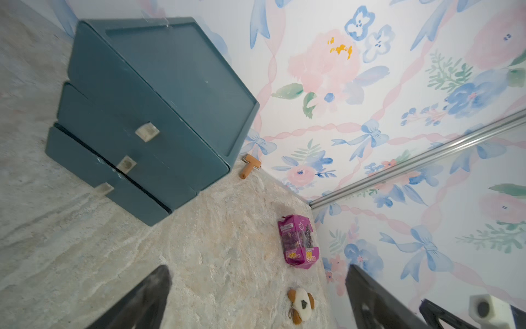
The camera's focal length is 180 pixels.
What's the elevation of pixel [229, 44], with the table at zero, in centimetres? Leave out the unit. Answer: 21.3
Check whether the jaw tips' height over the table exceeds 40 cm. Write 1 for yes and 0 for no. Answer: 0
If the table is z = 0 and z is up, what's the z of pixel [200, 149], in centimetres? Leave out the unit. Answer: 20.9
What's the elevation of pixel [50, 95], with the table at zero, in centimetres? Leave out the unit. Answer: 0.0
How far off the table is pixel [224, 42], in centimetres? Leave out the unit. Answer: 20.9
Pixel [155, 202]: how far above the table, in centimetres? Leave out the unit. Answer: 7.3
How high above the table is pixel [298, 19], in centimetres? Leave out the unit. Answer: 35.5
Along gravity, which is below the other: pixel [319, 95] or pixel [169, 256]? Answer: pixel [169, 256]
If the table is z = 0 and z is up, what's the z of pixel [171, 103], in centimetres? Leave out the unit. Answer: 22.1
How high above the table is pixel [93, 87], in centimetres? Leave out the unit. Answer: 17.0
